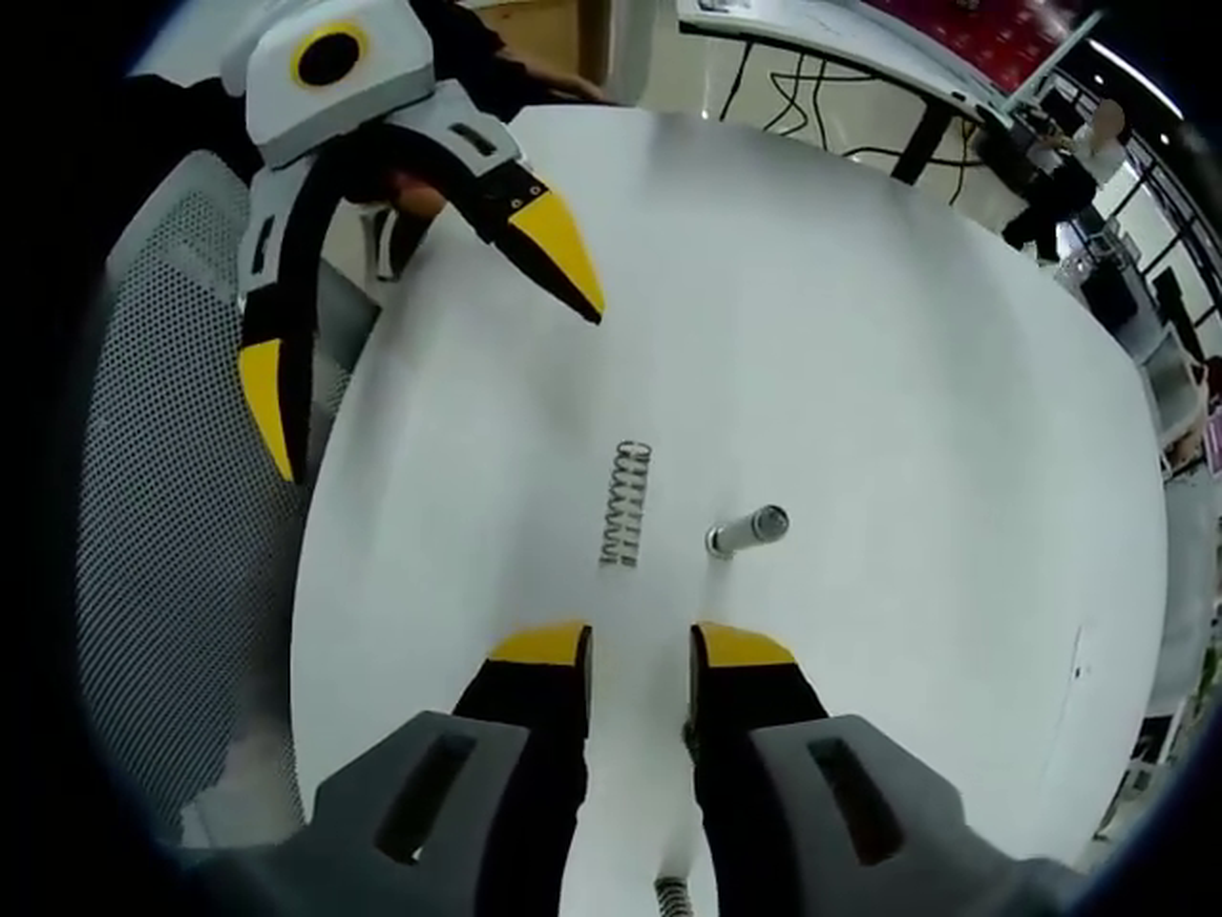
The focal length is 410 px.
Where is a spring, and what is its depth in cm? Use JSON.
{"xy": [631, 469], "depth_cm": 17.7}
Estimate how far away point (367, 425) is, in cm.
18.0
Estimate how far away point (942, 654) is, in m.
0.15
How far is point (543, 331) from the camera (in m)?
0.20
